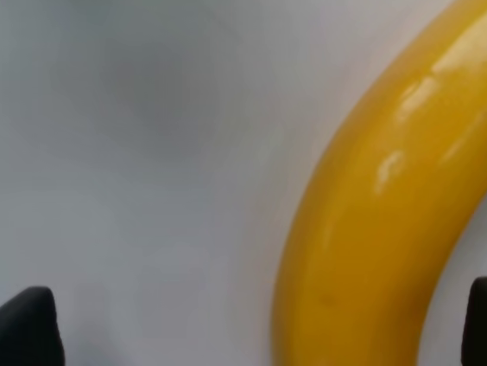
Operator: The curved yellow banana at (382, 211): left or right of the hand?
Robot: Right
